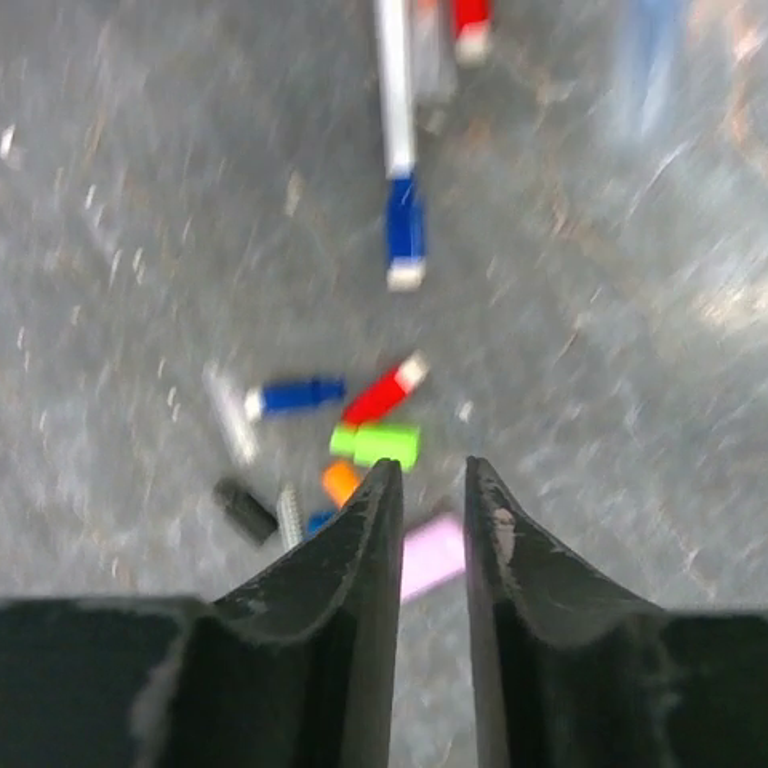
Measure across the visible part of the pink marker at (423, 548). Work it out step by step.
Actual size ≈ 2.5 cm
Edge pixels: (414, 530), (441, 583)
Apparent size = √((441 - 414)² + (583 - 530)²) = 59 px
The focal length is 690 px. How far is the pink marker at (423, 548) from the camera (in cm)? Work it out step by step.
Distance = focal length · actual size / apparent size = 690 · 2.5 / 59 = 29.2 cm
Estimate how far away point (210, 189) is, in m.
0.274
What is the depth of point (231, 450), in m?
0.307
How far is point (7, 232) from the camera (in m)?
0.299
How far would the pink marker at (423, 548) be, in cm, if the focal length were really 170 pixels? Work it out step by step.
Distance = focal length · actual size / apparent size = 170 · 2.5 / 59 = 7.2 cm
